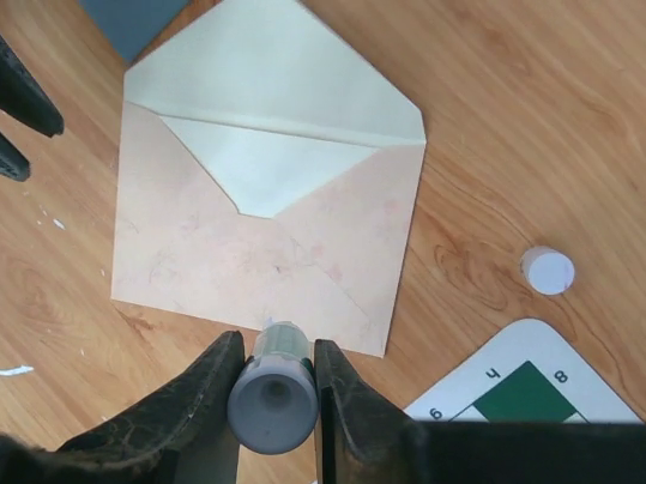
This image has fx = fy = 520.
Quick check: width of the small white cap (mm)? 22
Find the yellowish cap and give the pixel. can't see any yellowish cap
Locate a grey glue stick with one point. x=272, y=409
